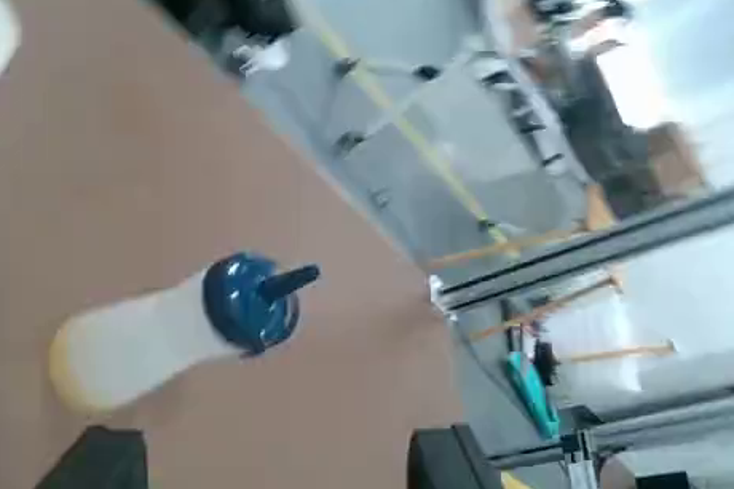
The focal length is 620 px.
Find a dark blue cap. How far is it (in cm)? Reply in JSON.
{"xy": [249, 301], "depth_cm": 33.6}
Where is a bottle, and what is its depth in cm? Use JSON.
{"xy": [115, 352], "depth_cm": 37.7}
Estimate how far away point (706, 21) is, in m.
4.48
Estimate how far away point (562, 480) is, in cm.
322.8
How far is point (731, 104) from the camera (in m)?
4.05
